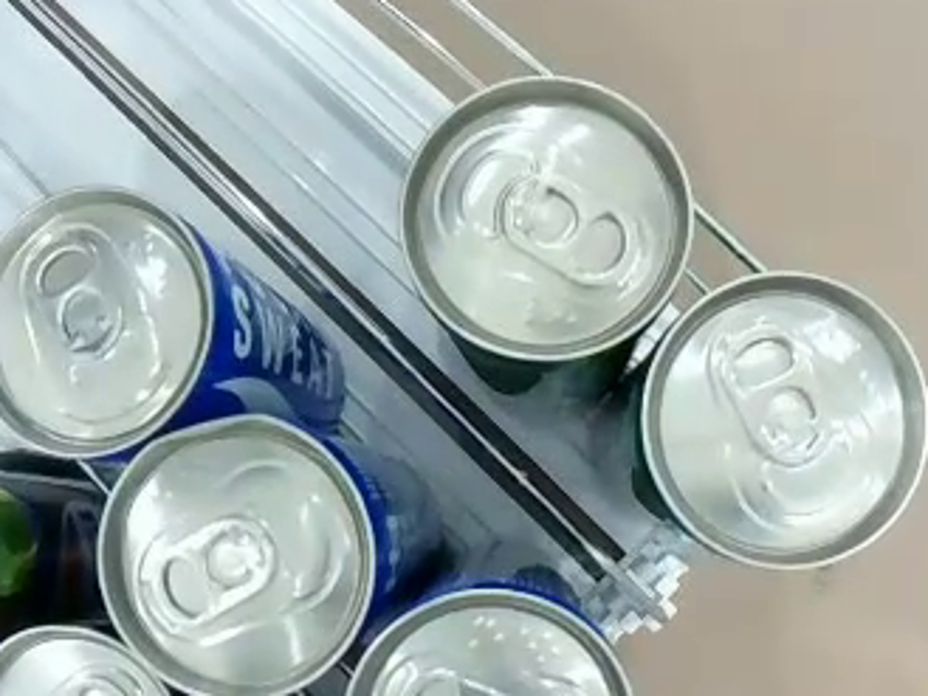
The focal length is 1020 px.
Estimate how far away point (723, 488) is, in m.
0.17
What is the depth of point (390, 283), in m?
0.31
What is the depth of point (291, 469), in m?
0.18
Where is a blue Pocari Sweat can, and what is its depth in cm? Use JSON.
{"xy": [119, 333], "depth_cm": 18.3}
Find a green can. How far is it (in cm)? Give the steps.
Position in the image: (545, 212)
Edge pixels: (418, 150), (659, 311)
Size in pixels = √((659 - 418)² + (311 - 150)²) = 290 px
Real size ≈ 5.2 cm
Depth = focal length × real size / size in pixels = 1020 × 5.2 / 290 = 18.3 cm
